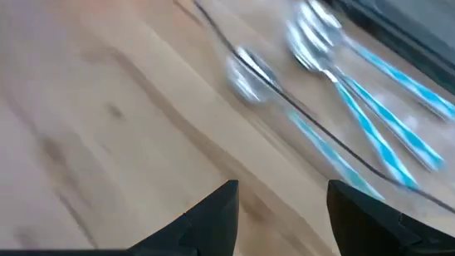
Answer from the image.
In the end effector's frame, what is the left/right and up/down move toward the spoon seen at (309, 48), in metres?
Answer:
Right: 0.038 metres, then up: 0.053 metres.
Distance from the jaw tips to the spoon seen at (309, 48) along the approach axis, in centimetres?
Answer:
21.9 centimetres.
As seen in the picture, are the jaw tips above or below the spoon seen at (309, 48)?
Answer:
Below.
